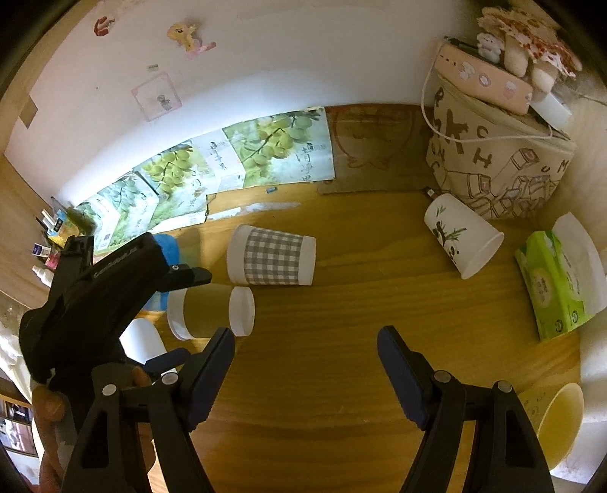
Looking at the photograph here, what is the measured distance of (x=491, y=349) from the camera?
0.19m

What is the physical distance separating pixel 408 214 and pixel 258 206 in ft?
0.70

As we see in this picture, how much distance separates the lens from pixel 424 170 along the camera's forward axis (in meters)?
0.31

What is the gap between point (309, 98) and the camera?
258 mm

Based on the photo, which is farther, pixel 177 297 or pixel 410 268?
pixel 410 268

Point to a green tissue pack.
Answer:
[550,281]

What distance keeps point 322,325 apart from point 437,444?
20.2cm

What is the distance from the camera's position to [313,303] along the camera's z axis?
257 millimetres

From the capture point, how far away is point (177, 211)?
0.38 meters

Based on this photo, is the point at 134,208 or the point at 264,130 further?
the point at 134,208

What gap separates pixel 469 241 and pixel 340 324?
0.529ft

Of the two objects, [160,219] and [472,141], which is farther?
[160,219]

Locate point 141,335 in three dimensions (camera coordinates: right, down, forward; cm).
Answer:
(-20.1, 8.3, 22.5)

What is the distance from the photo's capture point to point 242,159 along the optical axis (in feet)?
1.16

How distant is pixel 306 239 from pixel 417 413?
0.636ft

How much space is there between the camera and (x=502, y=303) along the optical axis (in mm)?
209

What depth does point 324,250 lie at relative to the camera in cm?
28.4

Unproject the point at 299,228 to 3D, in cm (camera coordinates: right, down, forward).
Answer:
(-1.1, -5.2, 30.6)
